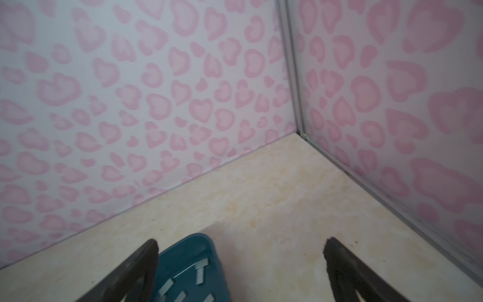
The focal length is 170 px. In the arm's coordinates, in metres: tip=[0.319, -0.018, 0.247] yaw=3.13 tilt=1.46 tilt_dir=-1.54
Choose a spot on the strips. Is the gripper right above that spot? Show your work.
Strips: pixel (200, 272)
Where the gripper would land: below the image
Gap right in the image ≈ -0.162 m
Gap up in the image ≈ 0.103 m
Image right, in the arm's axes = (cos(yaw), sin(yaw)) = (cos(3.13), sin(3.13)) = (-1.000, 0.012)
Image up, in the arm's axes = (-sin(yaw), cos(yaw)) = (-0.012, -1.000)
Move = gap right × image right + gap up × image up = -0.162 × (-1.000, 0.012) + 0.103 × (-0.012, -1.000) = (0.161, -0.105) m
New position = tip + move = (0.319, -0.018) + (0.161, -0.105) = (0.480, -0.123) m
Distance to move = √(0.161² + (-0.105)²) = 0.192 m
Lined up (within 0.02 m)? 0.192 ≥ 0.02, so no
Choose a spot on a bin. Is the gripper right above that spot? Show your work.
Bin: pixel (188, 245)
Where the gripper would land: below the image
Gap right in the image ≈ -0.173 m
Gap up in the image ≈ 0.131 m
Image right, in the arm's axes = (cos(yaw), sin(yaw)) = (cos(3.13), sin(3.13)) = (-1.000, 0.012)
Image up, in the arm's axes = (-sin(yaw), cos(yaw)) = (-0.012, -1.000)
Move = gap right × image right + gap up × image up = -0.173 × (-1.000, 0.012) + 0.131 × (-0.012, -1.000) = (0.171, -0.133) m
New position = tip + move = (0.319, -0.018) + (0.171, -0.133) = (0.490, -0.151) m
Distance to move = √(0.171² + (-0.133)²) = 0.217 m
Lined up (within 0.02 m)? 0.217 ≥ 0.02, so no
